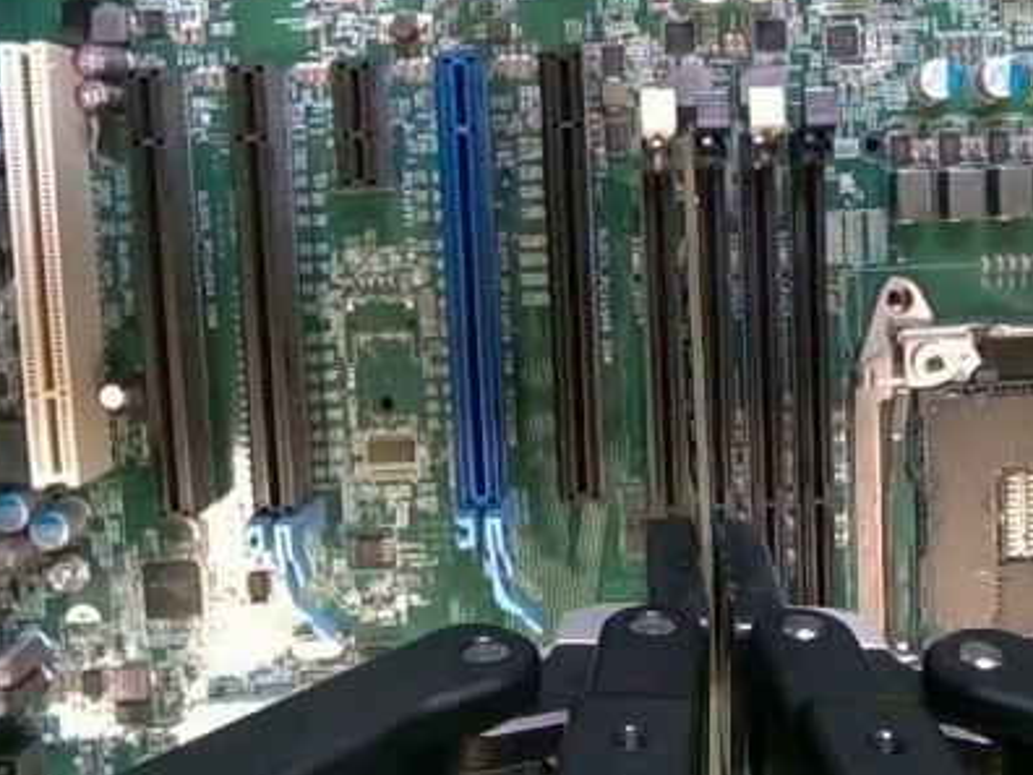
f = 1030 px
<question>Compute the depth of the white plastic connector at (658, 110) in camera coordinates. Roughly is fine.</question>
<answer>195 mm</answer>
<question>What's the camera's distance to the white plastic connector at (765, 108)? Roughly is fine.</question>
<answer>194 mm</answer>
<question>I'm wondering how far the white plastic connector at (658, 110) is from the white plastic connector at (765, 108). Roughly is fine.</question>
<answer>20 mm</answer>
